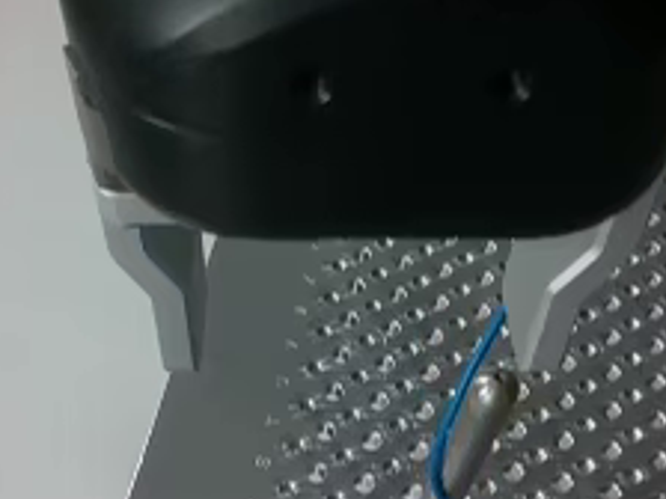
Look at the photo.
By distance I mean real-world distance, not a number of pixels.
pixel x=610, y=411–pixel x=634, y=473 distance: 31 mm.
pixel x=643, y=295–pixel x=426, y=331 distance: 111 mm.
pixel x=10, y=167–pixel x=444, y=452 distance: 338 mm.
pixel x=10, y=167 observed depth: 498 mm.
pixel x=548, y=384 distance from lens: 406 mm.
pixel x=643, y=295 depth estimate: 444 mm.
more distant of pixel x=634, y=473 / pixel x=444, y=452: Pixel x=634, y=473.
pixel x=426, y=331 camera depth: 418 mm.
